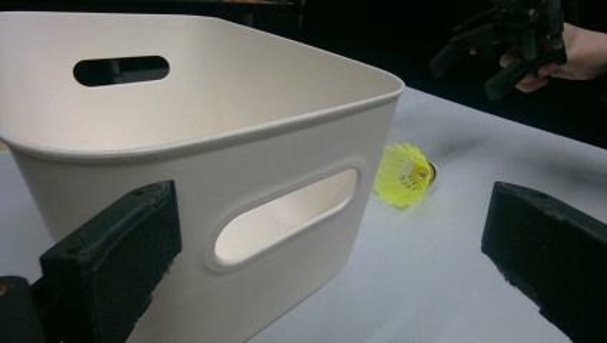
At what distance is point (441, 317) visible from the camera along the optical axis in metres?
0.219

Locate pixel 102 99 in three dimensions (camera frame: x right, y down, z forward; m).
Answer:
(-0.190, -0.069, 0.291)

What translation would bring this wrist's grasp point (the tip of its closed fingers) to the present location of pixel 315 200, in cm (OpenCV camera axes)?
(0.1, 1.8, 16.0)

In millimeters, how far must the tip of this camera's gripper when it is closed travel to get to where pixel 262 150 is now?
32

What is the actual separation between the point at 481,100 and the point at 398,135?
0.347 m

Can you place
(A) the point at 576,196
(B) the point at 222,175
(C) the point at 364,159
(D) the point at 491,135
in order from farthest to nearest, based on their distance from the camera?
1. (D) the point at 491,135
2. (A) the point at 576,196
3. (C) the point at 364,159
4. (B) the point at 222,175

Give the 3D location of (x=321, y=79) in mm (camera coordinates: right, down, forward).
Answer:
(13, -69, 231)

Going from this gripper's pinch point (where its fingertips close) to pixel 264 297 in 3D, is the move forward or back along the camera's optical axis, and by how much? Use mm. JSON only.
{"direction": "forward", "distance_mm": 65}

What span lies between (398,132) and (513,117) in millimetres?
353

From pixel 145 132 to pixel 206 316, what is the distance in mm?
238

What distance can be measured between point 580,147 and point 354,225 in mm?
512

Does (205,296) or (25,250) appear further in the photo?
(25,250)

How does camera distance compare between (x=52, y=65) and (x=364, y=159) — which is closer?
(x=364, y=159)

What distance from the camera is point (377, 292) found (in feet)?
0.762

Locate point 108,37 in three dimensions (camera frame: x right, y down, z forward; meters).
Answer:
(-0.176, -0.121, 0.277)

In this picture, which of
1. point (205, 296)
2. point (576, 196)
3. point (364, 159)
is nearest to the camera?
point (205, 296)

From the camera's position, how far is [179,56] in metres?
0.323

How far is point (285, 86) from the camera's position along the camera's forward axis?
0.863 feet

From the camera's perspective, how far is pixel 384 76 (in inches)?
7.46

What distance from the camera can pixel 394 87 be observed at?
184 millimetres

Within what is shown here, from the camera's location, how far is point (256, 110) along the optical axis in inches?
11.92

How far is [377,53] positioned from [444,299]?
755 mm

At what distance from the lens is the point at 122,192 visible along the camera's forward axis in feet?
0.296

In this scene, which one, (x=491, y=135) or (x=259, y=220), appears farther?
(x=491, y=135)

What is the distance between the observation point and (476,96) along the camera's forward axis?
2.278 feet

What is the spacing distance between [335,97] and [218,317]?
161 millimetres

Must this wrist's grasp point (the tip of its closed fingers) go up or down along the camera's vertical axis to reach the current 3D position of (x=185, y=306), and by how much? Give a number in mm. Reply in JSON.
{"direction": "down", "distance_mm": 52}
